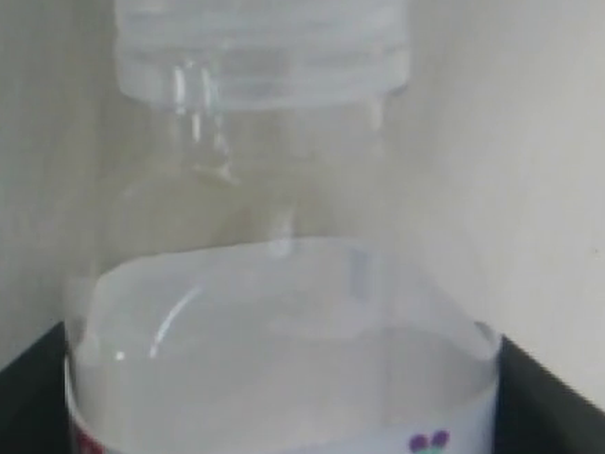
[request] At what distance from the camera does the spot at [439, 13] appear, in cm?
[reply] About 13 cm.
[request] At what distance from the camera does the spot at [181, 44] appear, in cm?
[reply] About 12 cm.
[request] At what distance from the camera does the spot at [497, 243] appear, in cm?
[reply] About 16 cm.
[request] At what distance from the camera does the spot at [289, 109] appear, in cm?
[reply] About 13 cm.
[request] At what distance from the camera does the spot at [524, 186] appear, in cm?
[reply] About 15 cm.
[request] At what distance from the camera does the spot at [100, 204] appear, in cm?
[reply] About 13 cm.
